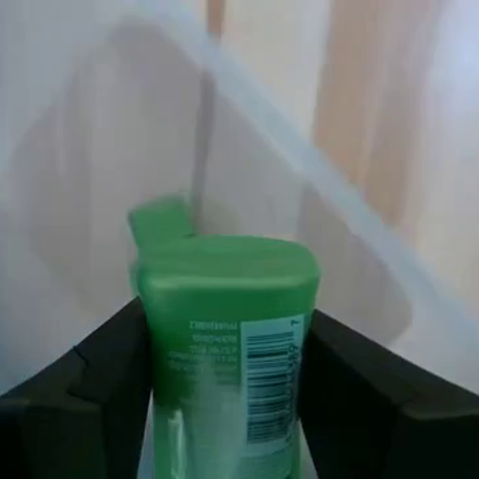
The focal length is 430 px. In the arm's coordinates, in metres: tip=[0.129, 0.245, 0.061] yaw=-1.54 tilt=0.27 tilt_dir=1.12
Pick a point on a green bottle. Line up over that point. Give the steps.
Green bottle: pixel (226, 331)
Where the gripper would land: (220, 314)
Error right in the image ≈ 0.005 m
Error up in the image ≈ 0.009 m (measured in the arm's xy plane; from this camera angle, the point appears below the landing spot)
Image right, in the arm's axes = (cos(yaw), sin(yaw)) = (cos(-1.54), sin(-1.54)) = (0.031, -1.000)
Image up, in the arm's axes = (-sin(yaw), cos(yaw)) = (1.000, 0.031)
Move = error right × image right + error up × image up = 0.005 × (0.031, -1.000) + 0.009 × (1.000, 0.031) = (0.009, -0.005) m
Target = tip + move = (0.129, 0.245) + (0.009, -0.005) = (0.138, 0.240) m
Length of the move = √(0.009² + (-0.005)²) = 0.010 m
Lined up before moving (within 0.02 m)? 0.010 < 0.02, so yes
